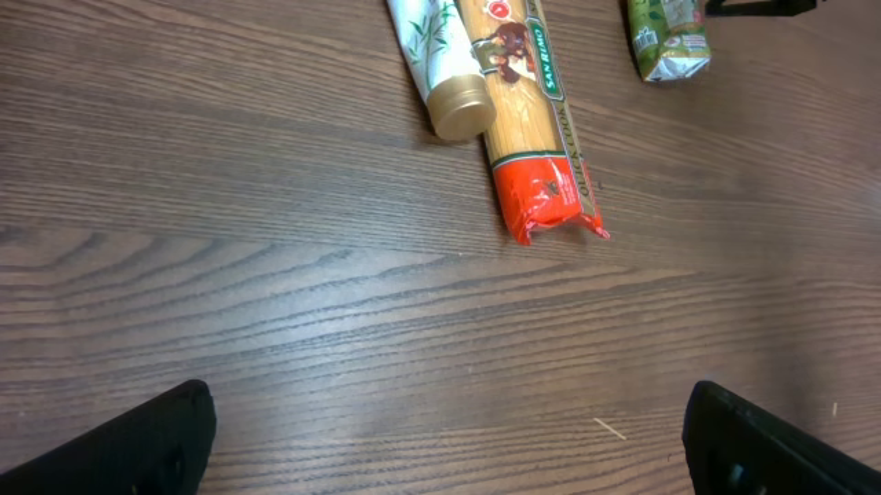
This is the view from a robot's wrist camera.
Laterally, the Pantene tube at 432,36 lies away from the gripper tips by 7 mm to the left.
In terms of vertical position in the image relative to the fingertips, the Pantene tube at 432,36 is further up.
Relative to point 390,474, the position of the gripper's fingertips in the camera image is higher.
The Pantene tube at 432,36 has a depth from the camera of 332 mm.
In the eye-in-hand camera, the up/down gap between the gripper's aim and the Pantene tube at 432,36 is 68 mm up.
